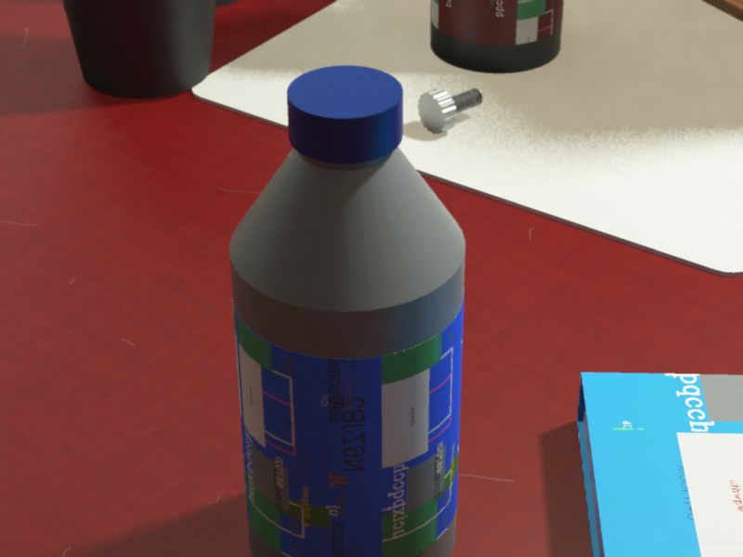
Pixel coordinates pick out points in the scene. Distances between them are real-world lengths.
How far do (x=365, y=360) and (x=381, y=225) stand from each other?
1.44 inches

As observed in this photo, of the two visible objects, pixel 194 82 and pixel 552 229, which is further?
pixel 194 82

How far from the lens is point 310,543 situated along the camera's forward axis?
446mm

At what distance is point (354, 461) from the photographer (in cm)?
42.6

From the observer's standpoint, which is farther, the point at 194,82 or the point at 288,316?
the point at 194,82

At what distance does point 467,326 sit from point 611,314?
0.06 metres

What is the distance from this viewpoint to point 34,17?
0.81 meters

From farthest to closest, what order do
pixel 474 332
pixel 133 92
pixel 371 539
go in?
pixel 133 92, pixel 474 332, pixel 371 539

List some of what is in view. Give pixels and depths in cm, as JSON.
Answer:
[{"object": "bottle", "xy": [348, 334], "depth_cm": 40.2}]

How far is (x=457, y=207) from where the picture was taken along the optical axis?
64.6 cm

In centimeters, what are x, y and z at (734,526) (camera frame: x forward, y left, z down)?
(45.4, -10.6, 7.3)

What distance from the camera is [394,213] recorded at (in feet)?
1.31

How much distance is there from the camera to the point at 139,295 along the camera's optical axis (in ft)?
1.95

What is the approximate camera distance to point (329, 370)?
40.9 centimetres

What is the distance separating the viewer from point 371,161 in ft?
1.30

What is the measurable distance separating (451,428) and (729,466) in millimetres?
95

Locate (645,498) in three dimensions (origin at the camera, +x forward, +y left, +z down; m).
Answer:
(0.465, -0.082, 0.066)

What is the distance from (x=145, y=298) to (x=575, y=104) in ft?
0.78
